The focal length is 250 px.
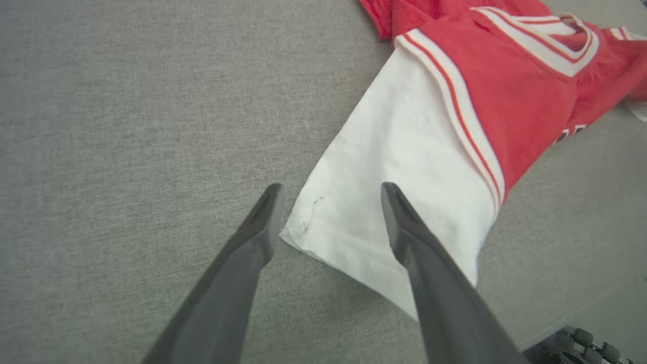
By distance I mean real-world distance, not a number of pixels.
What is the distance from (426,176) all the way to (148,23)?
0.194 metres

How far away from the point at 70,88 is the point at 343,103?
0.157 m

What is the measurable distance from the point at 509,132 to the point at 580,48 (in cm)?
12.3

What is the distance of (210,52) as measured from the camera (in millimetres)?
153

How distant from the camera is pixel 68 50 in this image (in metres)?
0.138

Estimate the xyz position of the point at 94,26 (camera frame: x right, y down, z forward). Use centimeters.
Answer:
(-14.2, -9.2, 14.6)

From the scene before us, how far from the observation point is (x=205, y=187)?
130 millimetres

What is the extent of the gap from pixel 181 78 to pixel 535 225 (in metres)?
0.249

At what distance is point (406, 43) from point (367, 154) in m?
0.070

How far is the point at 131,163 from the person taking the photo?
0.126 m

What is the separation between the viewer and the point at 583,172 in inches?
7.36

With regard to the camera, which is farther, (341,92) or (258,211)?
(341,92)

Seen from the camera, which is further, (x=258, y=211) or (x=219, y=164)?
(x=219, y=164)

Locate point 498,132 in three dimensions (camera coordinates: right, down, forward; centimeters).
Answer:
(10.1, -2.4, 14.0)

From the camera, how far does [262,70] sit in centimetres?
15.6

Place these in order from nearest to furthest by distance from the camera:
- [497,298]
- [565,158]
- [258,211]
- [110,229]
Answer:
1. [258,211]
2. [110,229]
3. [497,298]
4. [565,158]

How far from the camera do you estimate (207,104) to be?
143mm

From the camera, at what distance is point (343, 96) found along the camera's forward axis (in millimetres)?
160

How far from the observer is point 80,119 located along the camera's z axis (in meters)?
0.128

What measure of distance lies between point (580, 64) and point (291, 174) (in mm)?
225

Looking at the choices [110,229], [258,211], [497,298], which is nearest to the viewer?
[258,211]

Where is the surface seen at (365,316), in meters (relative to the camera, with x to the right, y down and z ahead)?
(0.023, 0.077, 0.132)
